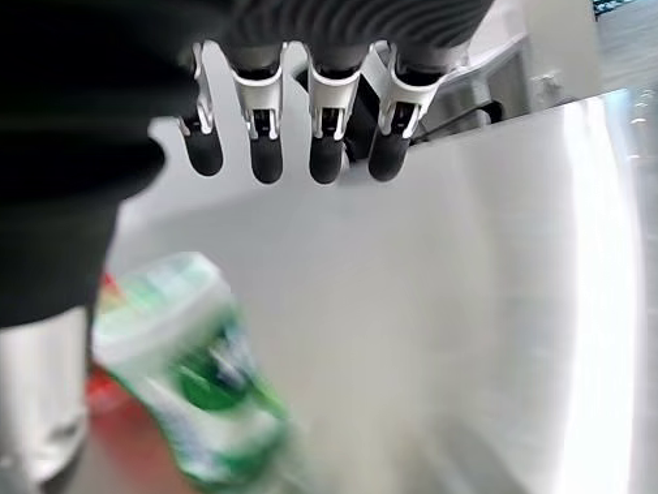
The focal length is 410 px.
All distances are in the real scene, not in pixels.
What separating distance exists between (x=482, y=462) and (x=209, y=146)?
171mm

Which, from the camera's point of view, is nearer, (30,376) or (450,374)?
(30,376)

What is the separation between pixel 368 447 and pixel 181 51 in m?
0.181

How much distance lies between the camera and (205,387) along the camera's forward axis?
0.157m

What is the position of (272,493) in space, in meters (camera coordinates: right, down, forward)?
(-0.025, 0.108, 0.179)

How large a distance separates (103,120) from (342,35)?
5.2cm

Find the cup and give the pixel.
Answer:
(200, 385)

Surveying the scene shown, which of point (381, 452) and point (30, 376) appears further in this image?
point (381, 452)

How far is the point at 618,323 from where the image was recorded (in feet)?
0.697

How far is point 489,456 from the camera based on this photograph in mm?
168

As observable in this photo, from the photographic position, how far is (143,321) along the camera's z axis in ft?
0.478

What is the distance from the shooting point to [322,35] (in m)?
0.081

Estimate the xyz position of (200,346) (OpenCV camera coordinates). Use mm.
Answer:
(-49, 38, 153)

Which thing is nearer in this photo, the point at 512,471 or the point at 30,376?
the point at 30,376

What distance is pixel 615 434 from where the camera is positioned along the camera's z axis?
0.537 feet

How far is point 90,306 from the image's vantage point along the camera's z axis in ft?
0.206

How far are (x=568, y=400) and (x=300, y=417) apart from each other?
0.400 feet

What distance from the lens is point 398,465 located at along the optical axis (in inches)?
6.88
